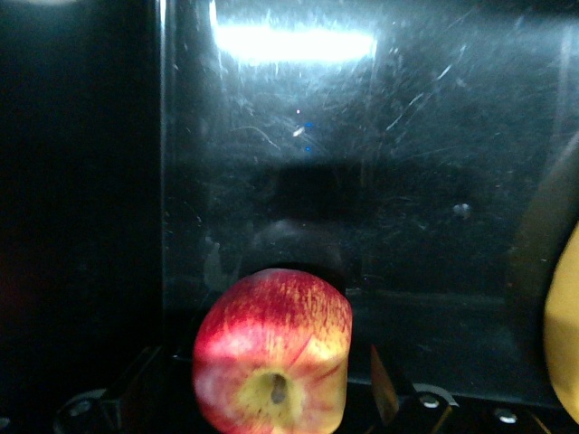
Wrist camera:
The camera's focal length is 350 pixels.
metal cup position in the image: Not visible
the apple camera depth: 13 centimeters
